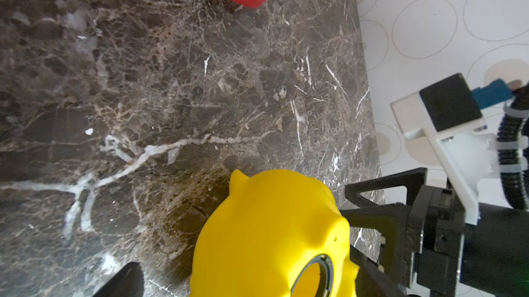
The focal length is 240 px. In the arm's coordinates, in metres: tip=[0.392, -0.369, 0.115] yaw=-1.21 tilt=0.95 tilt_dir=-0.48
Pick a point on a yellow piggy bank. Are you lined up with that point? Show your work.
Yellow piggy bank: pixel (274, 270)
Spot straight below the gripper: (144, 230)
Gap right in the picture ≈ 0.026 m
Gap up in the picture ≈ -0.008 m
Picture right, in the arm's axes = (cos(yaw), sin(yaw)) = (cos(-1.21), sin(-1.21)) = (0.353, -0.936)
Picture up, in the arm's axes = (-sin(yaw), cos(yaw)) = (0.936, 0.353)
Move = gap right × picture right + gap up × picture up = 0.026 × (0.353, -0.936) + (-0.008) × (0.936, 0.353) = (0.002, -0.027) m
Goal = tip + move = (0.392, -0.369) + (0.002, -0.027) = (0.394, -0.396) m
Length of the move = √(0.002² + (-0.027)²) = 0.027 m
Lined up (within 0.02 m)? 0.027 ≥ 0.02, so no
